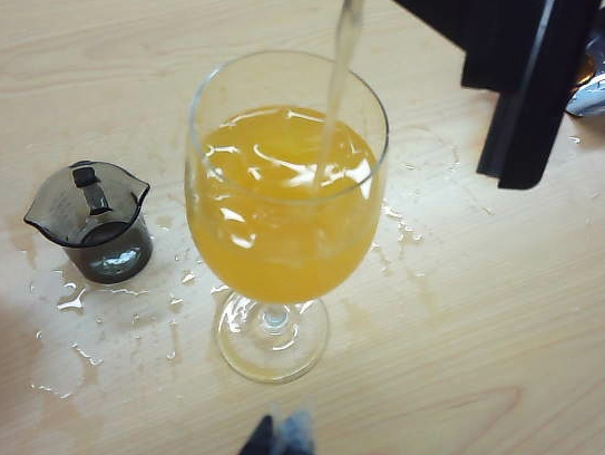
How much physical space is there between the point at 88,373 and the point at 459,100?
1.206 feet

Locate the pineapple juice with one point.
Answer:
(340, 65)

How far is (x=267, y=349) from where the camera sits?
326 millimetres

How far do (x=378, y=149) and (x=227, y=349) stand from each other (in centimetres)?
19.1

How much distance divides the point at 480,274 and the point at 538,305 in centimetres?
4.5

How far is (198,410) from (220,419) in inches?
0.54

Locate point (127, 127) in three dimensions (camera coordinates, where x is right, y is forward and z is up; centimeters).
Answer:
(-13.7, 40.7, 7.8)

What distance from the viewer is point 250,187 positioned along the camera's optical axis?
177mm

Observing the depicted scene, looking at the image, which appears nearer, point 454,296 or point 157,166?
point 454,296

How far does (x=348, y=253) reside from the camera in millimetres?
187

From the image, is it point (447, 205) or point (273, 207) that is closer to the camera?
point (273, 207)

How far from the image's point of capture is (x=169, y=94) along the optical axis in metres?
0.43

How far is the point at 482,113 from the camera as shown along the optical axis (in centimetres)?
45.0

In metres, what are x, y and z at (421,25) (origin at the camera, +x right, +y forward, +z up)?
(0.119, 0.503, 0.201)

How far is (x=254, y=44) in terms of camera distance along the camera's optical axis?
46.7 centimetres

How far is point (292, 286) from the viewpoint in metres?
0.19

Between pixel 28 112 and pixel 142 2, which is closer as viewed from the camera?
pixel 28 112

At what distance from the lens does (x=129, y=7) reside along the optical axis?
18.74 inches
